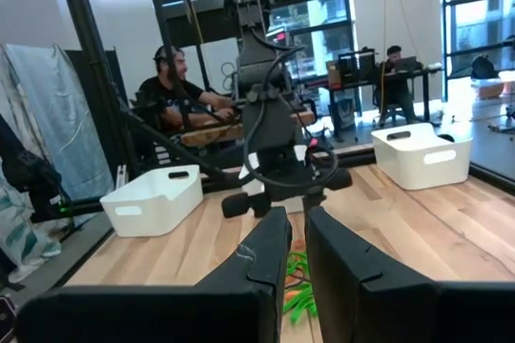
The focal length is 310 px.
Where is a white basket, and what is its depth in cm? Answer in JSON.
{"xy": [151, 204], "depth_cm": 56.7}
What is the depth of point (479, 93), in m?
3.95
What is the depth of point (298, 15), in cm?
375.1
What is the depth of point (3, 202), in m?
1.47
